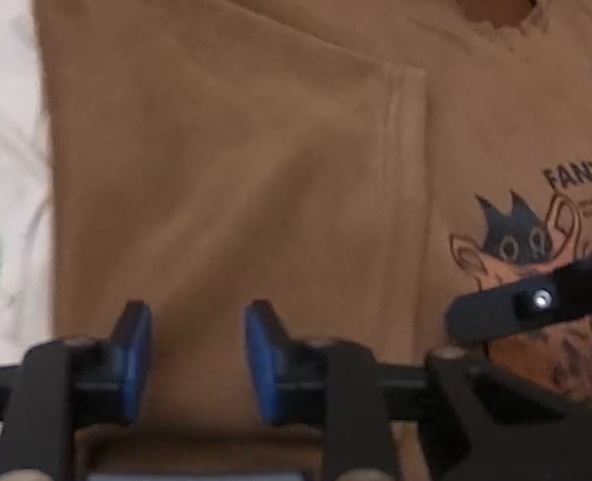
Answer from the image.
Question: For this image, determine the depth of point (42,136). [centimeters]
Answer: roughly 19.6 centimetres

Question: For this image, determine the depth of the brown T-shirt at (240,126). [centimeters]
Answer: roughly 22.5 centimetres

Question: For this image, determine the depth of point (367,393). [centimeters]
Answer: roughly 8.0 centimetres

